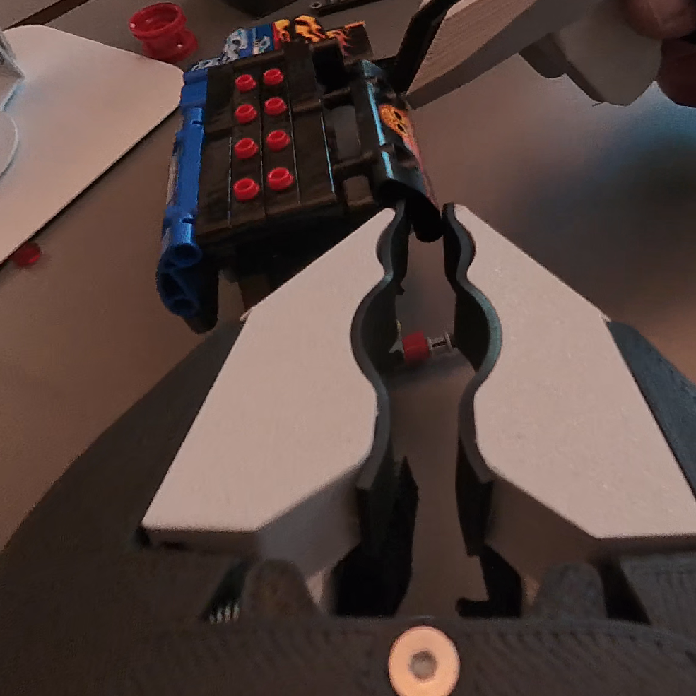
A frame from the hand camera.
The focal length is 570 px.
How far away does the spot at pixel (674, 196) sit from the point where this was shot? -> Roughly 8.2 inches.
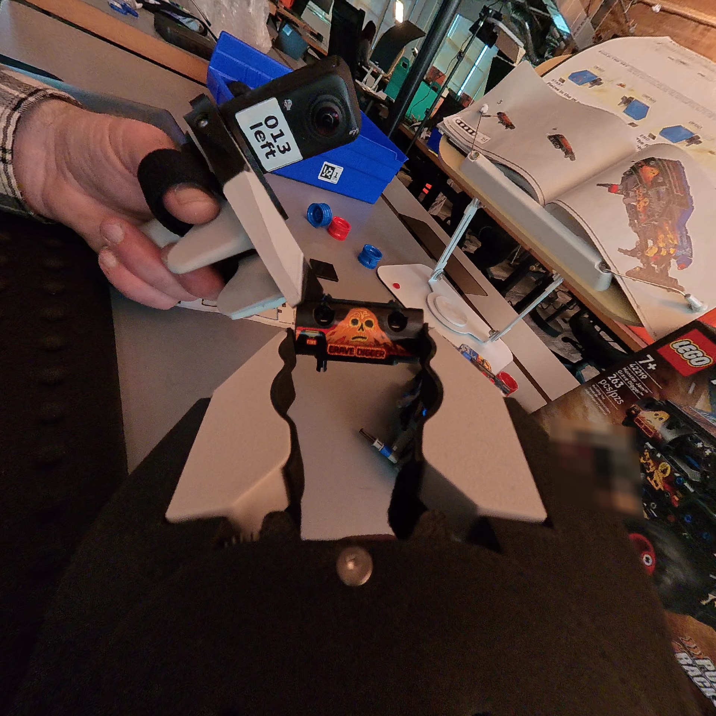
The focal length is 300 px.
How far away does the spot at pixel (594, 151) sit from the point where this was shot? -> Roughly 12.4 inches.
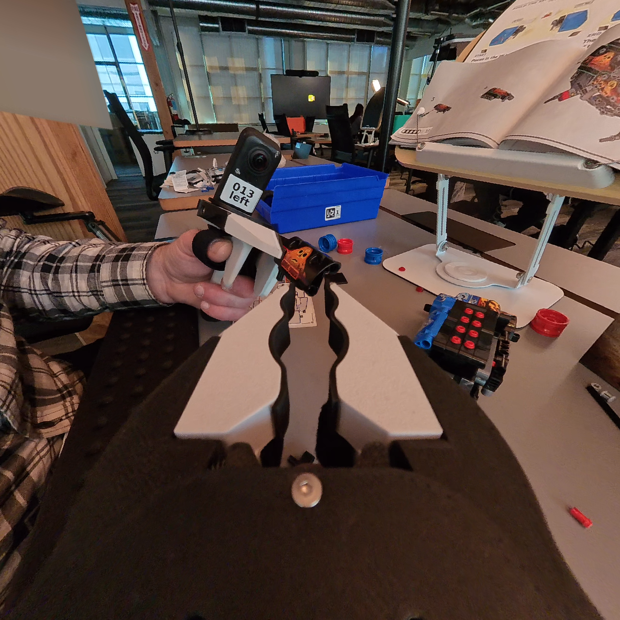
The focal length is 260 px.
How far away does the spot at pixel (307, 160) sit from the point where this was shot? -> Roughly 53.8 inches.
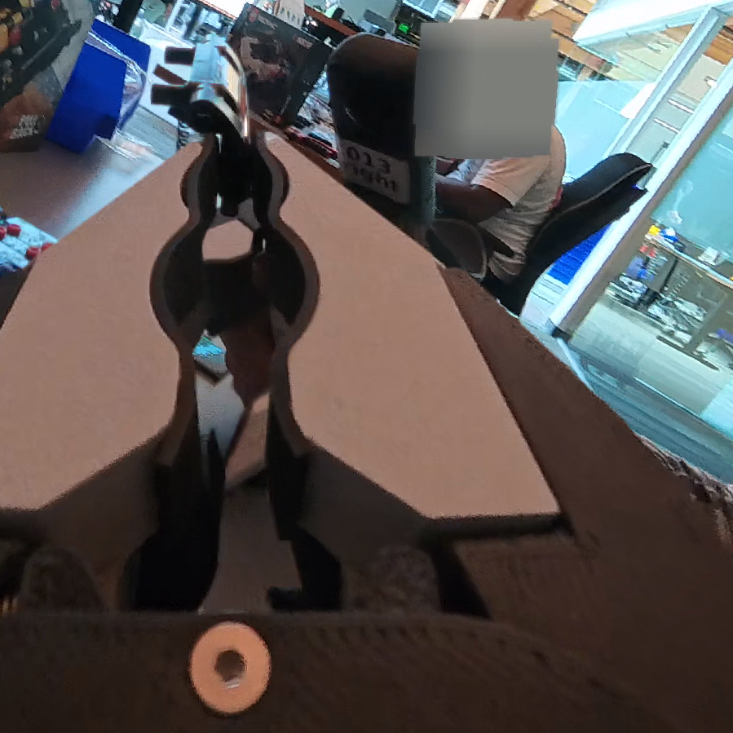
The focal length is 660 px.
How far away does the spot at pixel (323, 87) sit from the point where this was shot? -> Roughly 107.7 inches.
